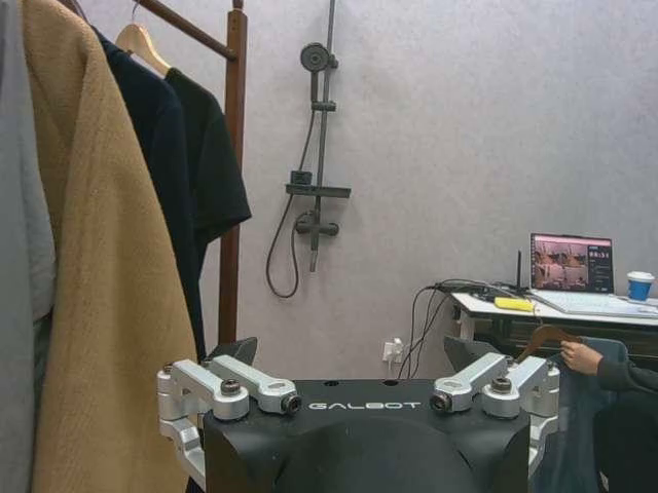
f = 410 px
what is distance of point (608, 102) to the camera
[feet]
Answer: Roughly 5.7 ft
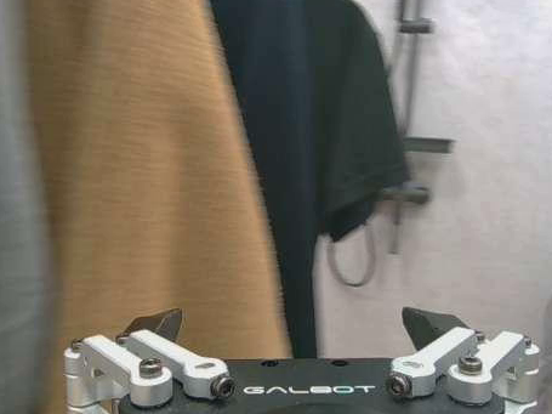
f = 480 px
what is distance of the tan coat at (146, 153) to the camera
[feet]
Answer: Roughly 0.7 ft
